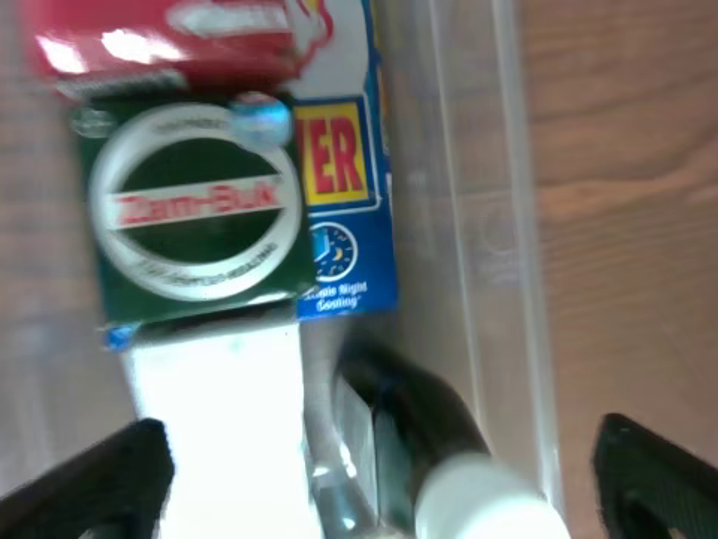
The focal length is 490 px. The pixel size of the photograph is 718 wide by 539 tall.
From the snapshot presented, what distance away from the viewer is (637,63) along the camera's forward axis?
8.95 inches

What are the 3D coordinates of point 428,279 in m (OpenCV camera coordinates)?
(0.031, 0.004, 0.214)

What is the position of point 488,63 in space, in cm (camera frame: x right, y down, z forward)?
(5.8, -9.1, 21.4)

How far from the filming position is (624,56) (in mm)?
226

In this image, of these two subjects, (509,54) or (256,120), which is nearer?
(256,120)

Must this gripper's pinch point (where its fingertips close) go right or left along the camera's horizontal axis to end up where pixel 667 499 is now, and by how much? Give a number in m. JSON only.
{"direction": "right", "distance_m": 0.045}

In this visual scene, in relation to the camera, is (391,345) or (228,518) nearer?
(228,518)

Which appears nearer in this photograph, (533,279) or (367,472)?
(367,472)

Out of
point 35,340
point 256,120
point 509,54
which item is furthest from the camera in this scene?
point 509,54

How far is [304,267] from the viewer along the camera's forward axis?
5.84 inches

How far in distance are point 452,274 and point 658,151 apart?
0.122 meters

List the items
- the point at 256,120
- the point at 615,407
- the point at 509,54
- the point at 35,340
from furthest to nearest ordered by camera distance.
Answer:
the point at 615,407
the point at 509,54
the point at 35,340
the point at 256,120

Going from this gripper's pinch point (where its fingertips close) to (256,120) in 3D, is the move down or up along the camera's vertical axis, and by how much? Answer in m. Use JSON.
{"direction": "up", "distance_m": 0.077}

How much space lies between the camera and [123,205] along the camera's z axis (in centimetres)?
13.6

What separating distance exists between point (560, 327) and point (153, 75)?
0.643ft

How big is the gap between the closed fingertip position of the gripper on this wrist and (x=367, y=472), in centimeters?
6.8

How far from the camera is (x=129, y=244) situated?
0.449ft

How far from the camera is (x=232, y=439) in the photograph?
0.150 m

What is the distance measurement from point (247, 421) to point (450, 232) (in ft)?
0.387

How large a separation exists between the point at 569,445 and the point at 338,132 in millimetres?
183

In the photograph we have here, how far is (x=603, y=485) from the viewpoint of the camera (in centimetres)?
9.1

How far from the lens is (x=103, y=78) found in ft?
0.429

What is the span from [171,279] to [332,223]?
59mm

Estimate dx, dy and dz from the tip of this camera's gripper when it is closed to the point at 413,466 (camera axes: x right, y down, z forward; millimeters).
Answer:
(12, 16, 28)

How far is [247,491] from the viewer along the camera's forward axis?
6.13 inches

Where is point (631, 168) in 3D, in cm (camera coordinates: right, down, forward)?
(13.2, -4.9, 23.0)

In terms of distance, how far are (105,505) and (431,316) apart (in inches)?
6.24
